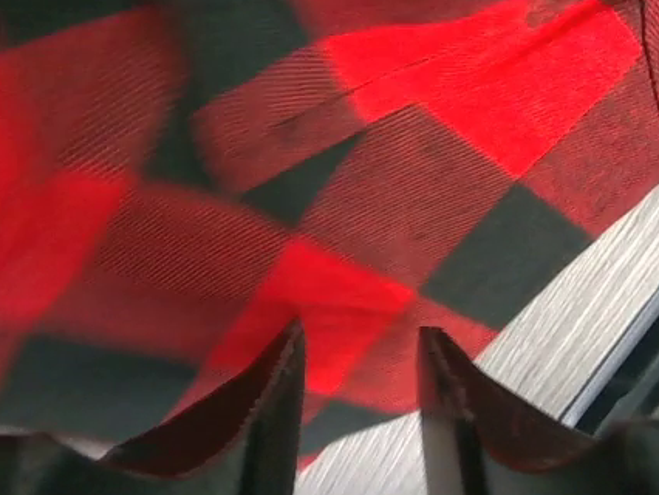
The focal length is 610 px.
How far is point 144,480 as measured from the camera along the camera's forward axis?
4.5cm

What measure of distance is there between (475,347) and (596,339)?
95 mm

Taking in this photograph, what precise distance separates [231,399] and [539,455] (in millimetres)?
49

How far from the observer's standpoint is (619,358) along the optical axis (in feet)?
0.85

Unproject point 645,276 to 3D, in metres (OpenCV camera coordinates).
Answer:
(0.126, 0.011, 0.231)

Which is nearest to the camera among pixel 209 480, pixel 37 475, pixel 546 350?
pixel 37 475

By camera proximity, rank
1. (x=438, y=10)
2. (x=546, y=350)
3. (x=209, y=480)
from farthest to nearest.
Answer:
1. (x=546, y=350)
2. (x=438, y=10)
3. (x=209, y=480)

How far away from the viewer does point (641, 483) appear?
38mm

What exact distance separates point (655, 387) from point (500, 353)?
0.340 feet

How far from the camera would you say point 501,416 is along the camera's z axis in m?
0.09

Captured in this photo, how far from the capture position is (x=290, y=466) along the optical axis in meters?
0.13

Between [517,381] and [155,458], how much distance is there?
20.0cm

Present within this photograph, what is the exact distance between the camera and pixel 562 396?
0.26 m

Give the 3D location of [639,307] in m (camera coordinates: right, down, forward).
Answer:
(0.129, 0.025, 0.241)

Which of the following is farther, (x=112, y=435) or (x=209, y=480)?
(x=112, y=435)

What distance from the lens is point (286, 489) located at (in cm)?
12.0

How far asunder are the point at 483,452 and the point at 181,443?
0.04 m

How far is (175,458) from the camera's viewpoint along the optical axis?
0.07m

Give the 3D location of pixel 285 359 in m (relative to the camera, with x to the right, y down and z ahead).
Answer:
(-0.009, 0.022, 0.122)

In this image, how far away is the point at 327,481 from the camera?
0.24 m

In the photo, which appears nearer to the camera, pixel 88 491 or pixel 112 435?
pixel 88 491
